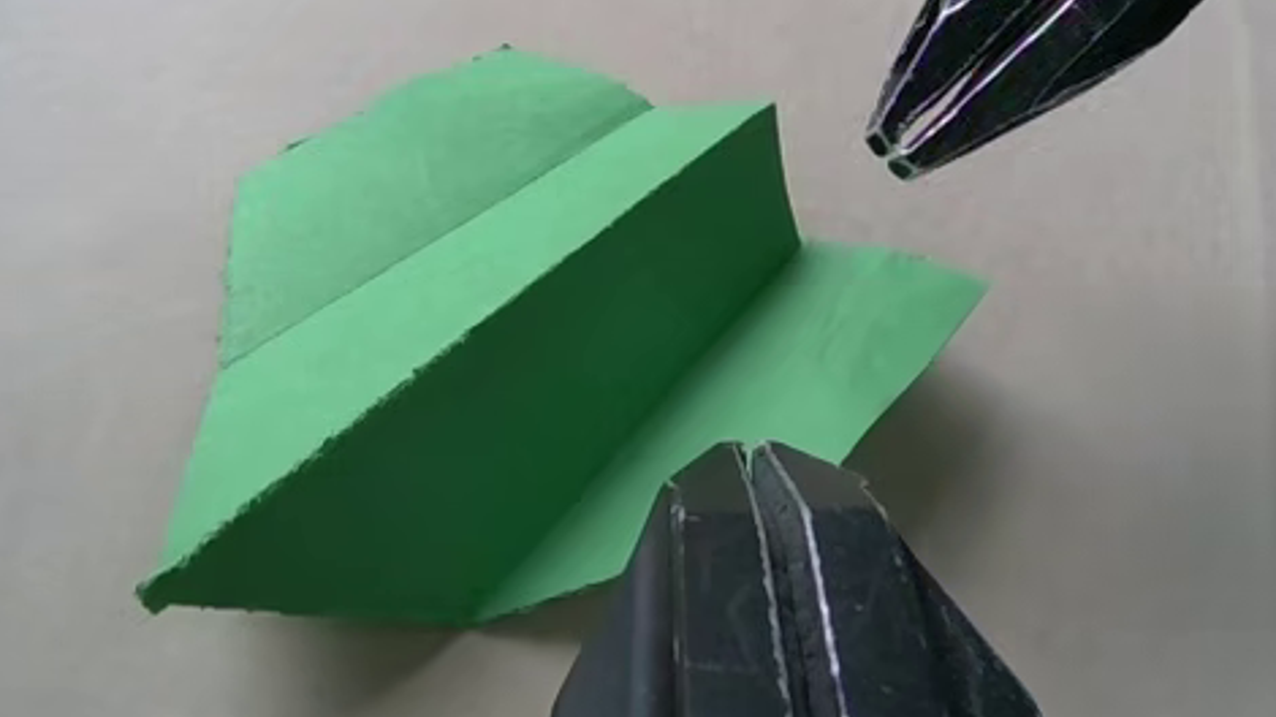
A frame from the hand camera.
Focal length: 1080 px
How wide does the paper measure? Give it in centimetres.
10.1 cm.
